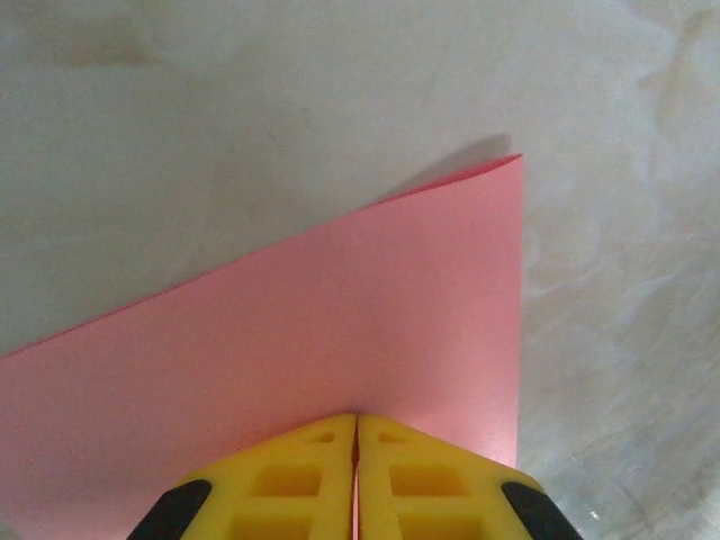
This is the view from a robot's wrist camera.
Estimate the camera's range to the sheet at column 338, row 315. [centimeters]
7.8
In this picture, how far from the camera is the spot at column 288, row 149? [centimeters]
6.1
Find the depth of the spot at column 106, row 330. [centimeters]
6.1
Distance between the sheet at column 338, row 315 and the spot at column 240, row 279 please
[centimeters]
1.9
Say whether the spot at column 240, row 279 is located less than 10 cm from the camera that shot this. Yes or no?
yes
